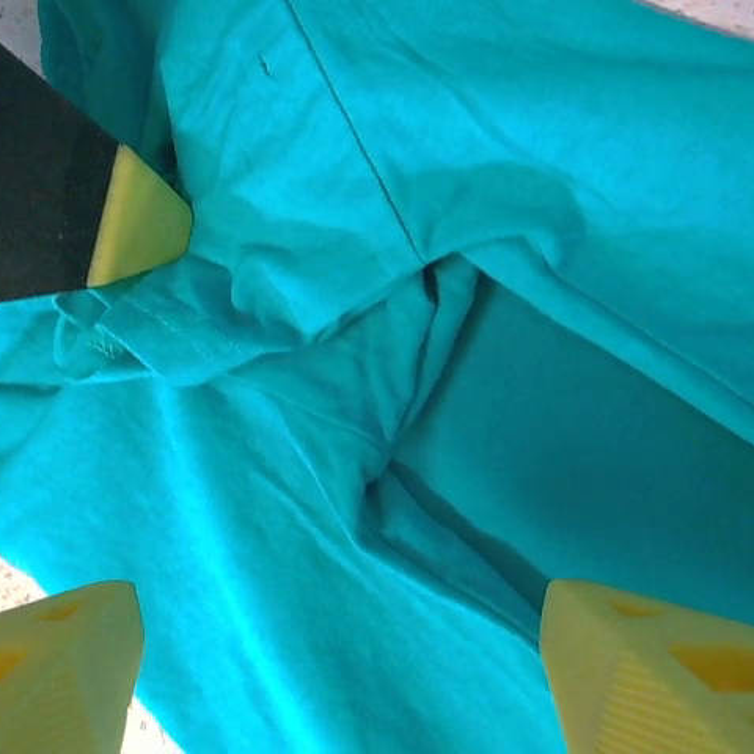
How far left or right should I steer the arm to line up with the teal cloth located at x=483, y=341?
right 36 millimeters
How far forward of the tool tip is the teal cloth, along the tool axis?
72 millimeters
